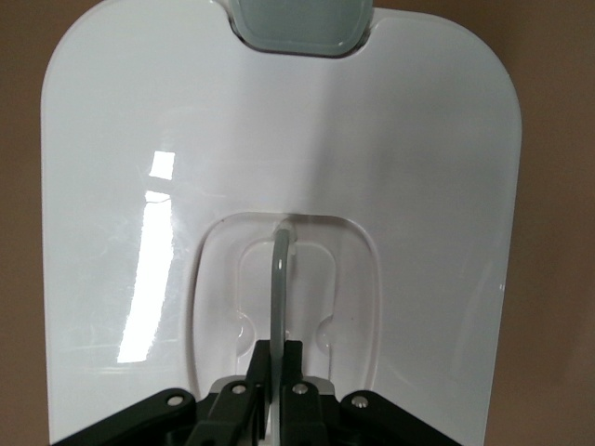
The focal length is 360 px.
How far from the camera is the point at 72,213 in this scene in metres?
0.173

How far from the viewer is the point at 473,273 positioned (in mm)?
198

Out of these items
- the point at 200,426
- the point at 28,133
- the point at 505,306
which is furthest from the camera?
the point at 505,306

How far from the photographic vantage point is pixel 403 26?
174 millimetres

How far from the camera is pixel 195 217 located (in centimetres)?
17.9

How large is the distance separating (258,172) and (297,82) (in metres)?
0.046

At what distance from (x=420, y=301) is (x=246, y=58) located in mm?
152

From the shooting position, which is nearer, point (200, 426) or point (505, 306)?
point (200, 426)

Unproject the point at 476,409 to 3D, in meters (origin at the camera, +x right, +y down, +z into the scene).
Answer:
(0.105, 0.109, 0.214)

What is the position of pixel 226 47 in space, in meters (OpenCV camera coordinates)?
(-0.034, -0.083, 0.166)

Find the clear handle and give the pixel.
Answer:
(279,269)

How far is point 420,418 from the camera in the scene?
0.687 ft

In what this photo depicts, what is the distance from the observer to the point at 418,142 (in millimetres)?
180

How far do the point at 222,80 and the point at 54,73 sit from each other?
0.079m

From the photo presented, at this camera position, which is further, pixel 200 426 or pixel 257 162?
pixel 257 162

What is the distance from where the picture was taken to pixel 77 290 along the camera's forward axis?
0.179 metres

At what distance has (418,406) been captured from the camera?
20.7cm

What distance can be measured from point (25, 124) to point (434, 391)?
254 millimetres
